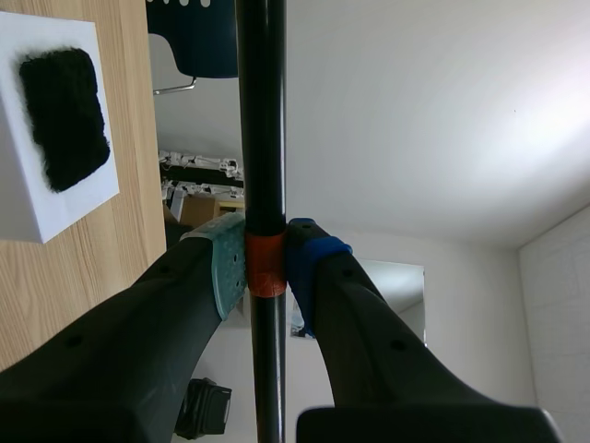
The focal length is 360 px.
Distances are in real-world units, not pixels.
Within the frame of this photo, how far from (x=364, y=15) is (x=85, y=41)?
1112 millimetres

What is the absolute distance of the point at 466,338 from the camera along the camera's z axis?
2.556 metres

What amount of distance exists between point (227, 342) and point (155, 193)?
7.310 feet

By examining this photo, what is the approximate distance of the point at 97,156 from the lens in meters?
0.300

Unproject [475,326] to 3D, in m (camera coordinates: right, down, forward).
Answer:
(1.254, 0.768, 2.577)

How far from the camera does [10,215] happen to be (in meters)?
0.251

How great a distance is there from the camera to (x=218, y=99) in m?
1.663

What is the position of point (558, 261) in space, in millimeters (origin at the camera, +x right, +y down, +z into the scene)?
(1620, 265, 2244)

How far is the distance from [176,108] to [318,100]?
0.710 metres

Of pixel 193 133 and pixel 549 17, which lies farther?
pixel 193 133

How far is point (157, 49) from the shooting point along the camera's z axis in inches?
56.92

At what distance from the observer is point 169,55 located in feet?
4.812

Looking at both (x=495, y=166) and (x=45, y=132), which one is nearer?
(x=45, y=132)

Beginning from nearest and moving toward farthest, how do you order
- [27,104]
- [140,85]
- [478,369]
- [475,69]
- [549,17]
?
[27,104] < [140,85] < [549,17] < [475,69] < [478,369]

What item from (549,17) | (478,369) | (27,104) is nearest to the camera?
(27,104)

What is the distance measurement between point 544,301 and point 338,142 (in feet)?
5.837

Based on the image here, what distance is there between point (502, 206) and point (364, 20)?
1501mm

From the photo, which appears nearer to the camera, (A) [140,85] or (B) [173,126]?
(A) [140,85]

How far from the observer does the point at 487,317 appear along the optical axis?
2.591 m

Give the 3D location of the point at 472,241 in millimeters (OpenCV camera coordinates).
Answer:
(1278, 163, 2677)

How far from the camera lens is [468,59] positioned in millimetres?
1279

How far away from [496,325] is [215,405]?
2.006m

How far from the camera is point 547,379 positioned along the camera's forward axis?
228.2cm
